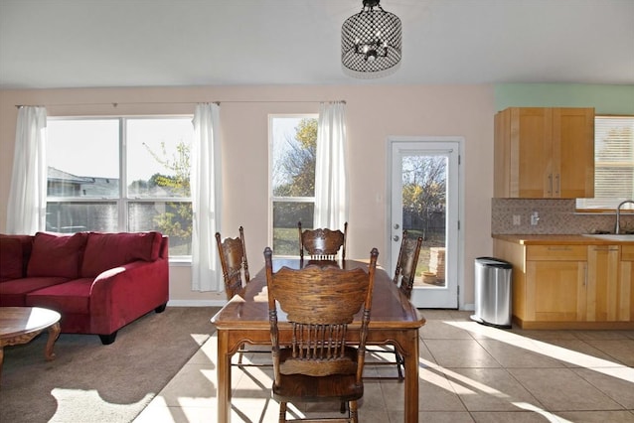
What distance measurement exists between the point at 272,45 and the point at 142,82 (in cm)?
201

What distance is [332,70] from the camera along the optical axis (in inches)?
154

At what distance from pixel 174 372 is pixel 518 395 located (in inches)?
99.8

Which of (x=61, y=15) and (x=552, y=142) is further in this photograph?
(x=552, y=142)

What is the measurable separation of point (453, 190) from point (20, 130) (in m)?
5.63

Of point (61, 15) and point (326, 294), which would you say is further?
point (61, 15)

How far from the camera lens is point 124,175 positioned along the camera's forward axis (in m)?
4.60

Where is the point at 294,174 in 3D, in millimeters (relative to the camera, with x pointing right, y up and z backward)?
(-290, 484, -4519)

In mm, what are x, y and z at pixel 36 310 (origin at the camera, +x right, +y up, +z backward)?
(-2299, -809, -2855)

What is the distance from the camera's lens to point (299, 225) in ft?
11.2

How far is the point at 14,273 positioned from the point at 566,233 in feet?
20.8

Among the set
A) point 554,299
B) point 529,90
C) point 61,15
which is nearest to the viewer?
point 61,15

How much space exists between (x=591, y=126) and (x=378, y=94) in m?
2.41

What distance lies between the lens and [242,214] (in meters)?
4.48

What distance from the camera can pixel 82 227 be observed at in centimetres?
466

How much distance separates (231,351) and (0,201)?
16.2ft

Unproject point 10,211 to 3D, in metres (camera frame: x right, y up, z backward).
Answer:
(-3.99, 0.01, -4.54)

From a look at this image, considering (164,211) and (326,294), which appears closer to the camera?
(326,294)

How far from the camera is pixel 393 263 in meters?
4.40

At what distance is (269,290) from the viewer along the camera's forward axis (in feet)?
5.06

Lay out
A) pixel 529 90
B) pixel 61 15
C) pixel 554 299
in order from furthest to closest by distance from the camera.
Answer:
pixel 529 90 → pixel 554 299 → pixel 61 15

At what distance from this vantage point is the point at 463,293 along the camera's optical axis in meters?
4.34

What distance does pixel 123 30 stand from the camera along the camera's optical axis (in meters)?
3.14
